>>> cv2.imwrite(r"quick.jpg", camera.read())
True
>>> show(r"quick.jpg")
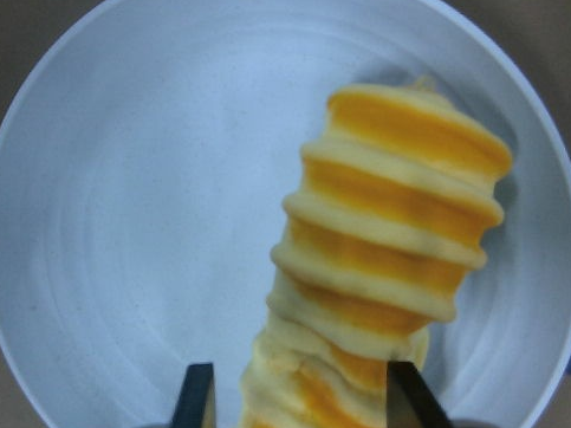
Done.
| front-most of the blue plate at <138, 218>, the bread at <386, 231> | the bread |
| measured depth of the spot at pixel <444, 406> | 20.1 centimeters |
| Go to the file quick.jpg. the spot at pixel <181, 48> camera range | 18.5 centimeters |
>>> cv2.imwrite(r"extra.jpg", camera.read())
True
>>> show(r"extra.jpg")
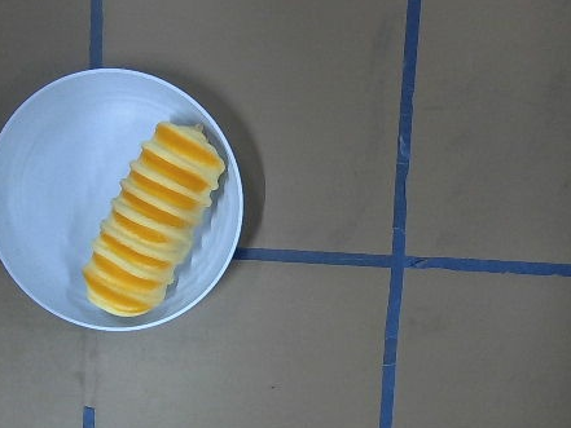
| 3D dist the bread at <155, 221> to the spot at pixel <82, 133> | 10.3 centimeters |
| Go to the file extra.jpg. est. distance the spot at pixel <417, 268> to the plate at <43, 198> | 30.3 centimeters |
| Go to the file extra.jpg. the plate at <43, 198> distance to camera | 48.2 centimeters |
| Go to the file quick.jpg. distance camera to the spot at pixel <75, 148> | 19.4 centimeters |
